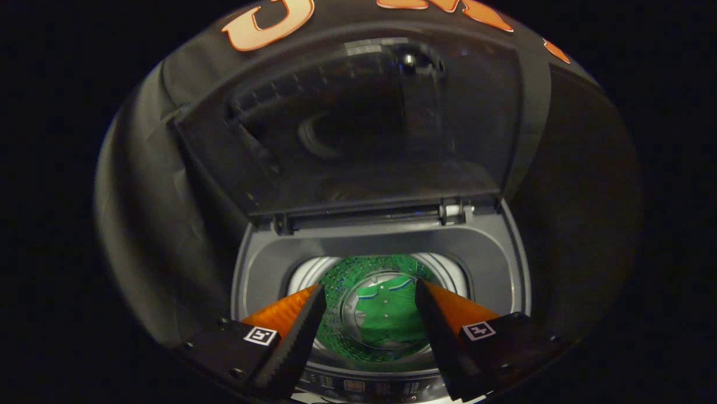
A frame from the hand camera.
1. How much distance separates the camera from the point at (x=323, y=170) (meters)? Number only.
0.222
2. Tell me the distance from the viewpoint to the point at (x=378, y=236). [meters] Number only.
0.234
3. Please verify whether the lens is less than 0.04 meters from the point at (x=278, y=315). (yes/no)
No.
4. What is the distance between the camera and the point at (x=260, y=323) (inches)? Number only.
2.9
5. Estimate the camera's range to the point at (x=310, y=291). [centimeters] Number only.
13.0
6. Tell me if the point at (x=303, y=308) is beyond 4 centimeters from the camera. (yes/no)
Yes.
